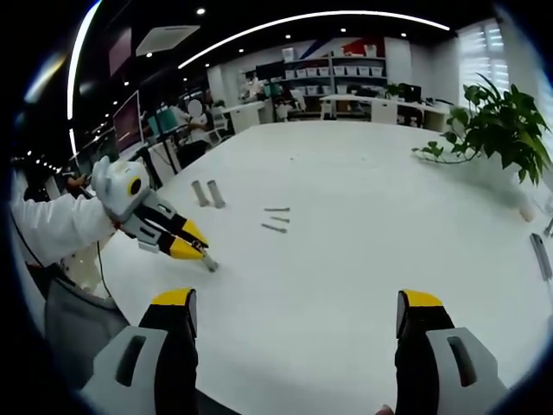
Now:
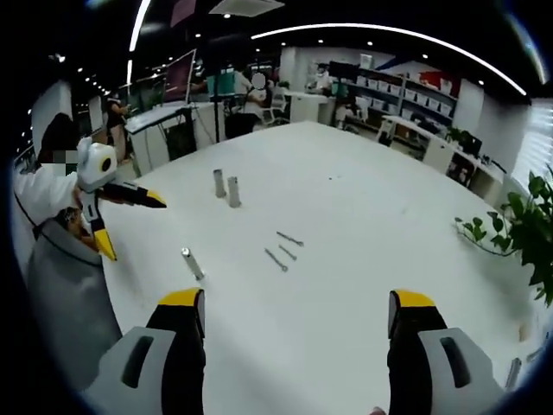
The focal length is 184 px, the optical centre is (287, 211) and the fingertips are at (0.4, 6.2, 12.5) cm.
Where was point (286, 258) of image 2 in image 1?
[281, 223]
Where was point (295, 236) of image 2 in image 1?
[280, 207]
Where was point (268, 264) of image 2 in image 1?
[267, 233]
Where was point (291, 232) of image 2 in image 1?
[276, 205]
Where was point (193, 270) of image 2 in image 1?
[206, 263]
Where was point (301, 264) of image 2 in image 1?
[295, 223]
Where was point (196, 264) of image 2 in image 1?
[208, 257]
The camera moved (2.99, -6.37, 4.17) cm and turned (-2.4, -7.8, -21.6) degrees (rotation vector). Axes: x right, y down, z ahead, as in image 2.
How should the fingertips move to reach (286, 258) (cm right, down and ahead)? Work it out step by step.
In image 1: (281, 223)
Lens distortion: small
With the camera's turn undone = (281, 223) rotated by (2.4, 7.8, 21.6) degrees = (303, 217)
Disparity in y = 217 − 258 = -41 px
Pixels from centre = 217 − 211 = 6 px
Depth = (focal length × move down − pixels from centre × move ahead) / disparity = (184 × (-6.37) − 6 × 4.17) / (-41) = (-1172.08 − 25.02) / (-41) = -1197.1 / (-41) = 29.2 cm
Right of the camera = (x − centre x) × depth / focal length = (286 − 287) × 29.2 / 184 = -0.2 cm
Down from the camera = (y − centre y) × depth / focal length = (258 − 211) × 29.2 / 184 = 7.5 cm
Offset = (right, down, depth) − fingertips = (-0.2, 7.5, 29.2) − (0.4, 6.2, 12.5) = (-0.6, 1.3, 16.7) cm
Would the fingertips close on that exact spot? no
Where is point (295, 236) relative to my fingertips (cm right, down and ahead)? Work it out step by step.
In image 1: (280, 207)
Lens distortion: small
With the camera's turn undone = (280, 207) rotated by (2.4, 7.8, 21.6) degrees = (308, 202)
Disparity in y = 202 − 236 = -34 px
Pixels from centre = 202 − 211 = -9 px
Depth = (focal length × move down − pixels from centre × move ahead) / disparity = (184 × (-6.37) − (-9) × 4.17) / (-34) = (-1172.08 − (-37.53)) / (-34) = -1134.55 / (-34) = 33.4 cm
Right of the camera = (x − centre x) × depth / focal length = (295 − 287) × 33.4 / 184 = 1.5 cm
Down from the camera = (y − centre y) × depth / focal length = (236 − 211) × 33.4 / 184 = 4.5 cm
Offset = (right, down, depth) − fingertips = (1.5, 4.5, 33.4) − (0.4, 6.2, 12.5) = (1.1, -1.7, 20.9) cm
Would the fingertips close on that exact spot? no
